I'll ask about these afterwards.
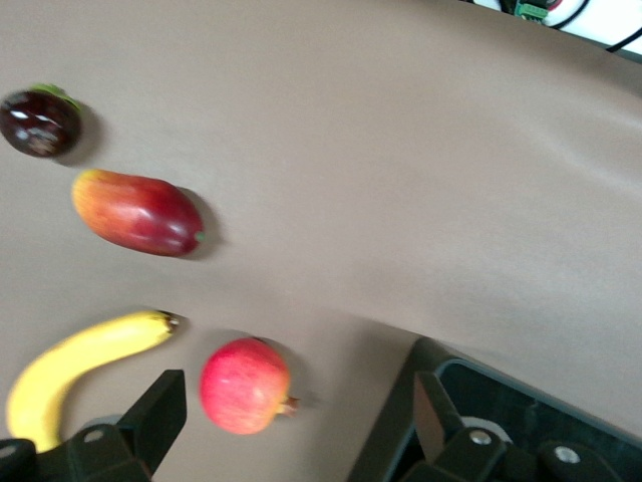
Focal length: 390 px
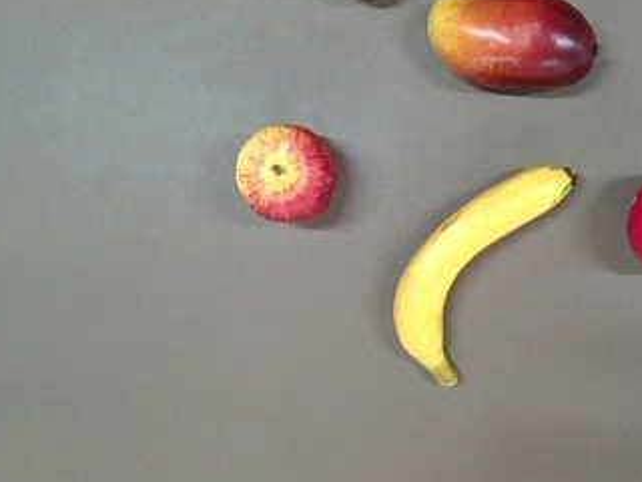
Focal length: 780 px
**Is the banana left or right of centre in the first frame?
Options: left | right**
left

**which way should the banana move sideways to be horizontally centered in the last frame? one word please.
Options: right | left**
left

